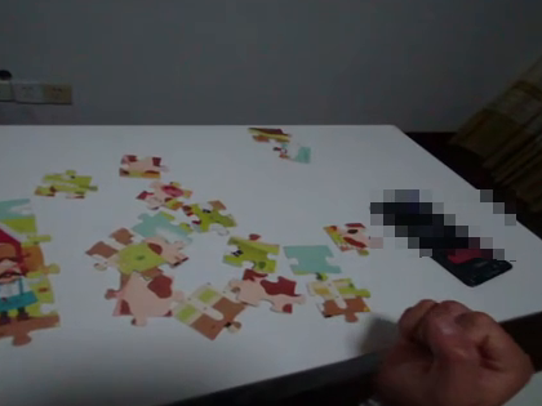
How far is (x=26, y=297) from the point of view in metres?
0.297

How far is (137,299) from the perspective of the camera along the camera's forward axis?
0.322 metres

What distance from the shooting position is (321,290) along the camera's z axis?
381 millimetres

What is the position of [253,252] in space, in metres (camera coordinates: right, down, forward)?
(-0.020, 0.066, 0.400)

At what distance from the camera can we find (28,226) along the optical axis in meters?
0.355

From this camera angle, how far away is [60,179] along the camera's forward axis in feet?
1.370

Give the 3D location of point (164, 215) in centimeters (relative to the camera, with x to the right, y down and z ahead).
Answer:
(-11.5, 1.8, 41.3)

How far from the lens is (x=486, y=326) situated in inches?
10.20

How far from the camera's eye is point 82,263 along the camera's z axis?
1.106ft

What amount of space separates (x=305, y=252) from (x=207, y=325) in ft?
0.482

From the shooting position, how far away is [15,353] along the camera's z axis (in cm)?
26.3

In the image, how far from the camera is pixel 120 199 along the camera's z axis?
0.419 m

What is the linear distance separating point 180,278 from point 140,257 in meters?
0.045

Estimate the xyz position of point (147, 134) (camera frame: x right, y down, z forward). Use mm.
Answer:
(-174, -126, 544)
